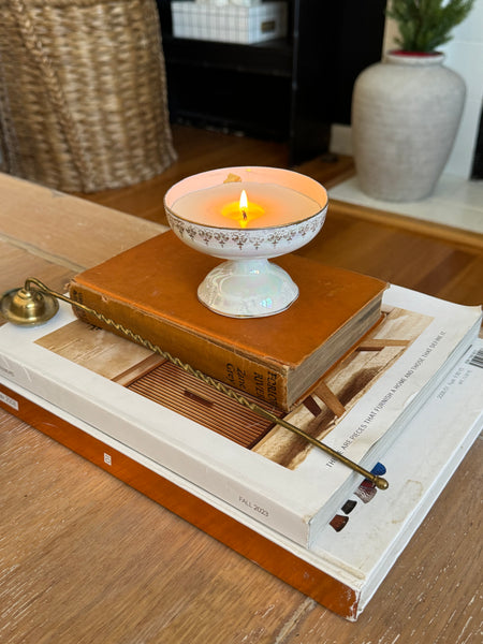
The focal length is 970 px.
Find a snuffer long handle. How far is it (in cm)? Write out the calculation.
Pixel: (211, 383)
Edge pixels: (31, 277), (385, 483)
Apparent size = sqrt((385 - 31)^2 + (483 - 277)^2) = 410 px
Real size ≈ 26.3 cm
Depth = focal length * real size / apparent size = 970 * 26.3 / 410 = 62.2 cm
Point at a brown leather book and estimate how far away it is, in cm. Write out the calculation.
Pixel: (224, 340)
Edge pixels: (70, 287), (357, 340)
Apparent size = sqrt((357 - 70)^2 + (340 - 287)^2) = 292 px
Real size ≈ 19.8 cm
Depth = focal length * real size / apparent size = 970 * 19.8 / 292 = 65.8 cm
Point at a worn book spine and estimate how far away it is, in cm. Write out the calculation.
Pixel: (192, 347)
Edge pixels: (70, 291), (293, 400)
Apparent size = sqrt((293 - 70)^2 + (400 - 291)^2) = 248 px
Real size ≈ 16.4 cm
Depth = focal length * real size / apparent size = 970 * 16.4 / 248 = 64.1 cm
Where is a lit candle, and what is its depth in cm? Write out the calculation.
Pixel: (249, 214)
Edge pixels: (173, 206), (320, 205)
Apparent size = sqrt((320 - 173)^2 + (206 - 205)^2) = 147 px
Real size ≈ 9.8 cm
Depth = focal length * real size / apparent size = 970 * 9.8 / 147 = 64.7 cm
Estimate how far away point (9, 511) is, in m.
0.624
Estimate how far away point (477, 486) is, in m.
0.635
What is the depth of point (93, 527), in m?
0.612
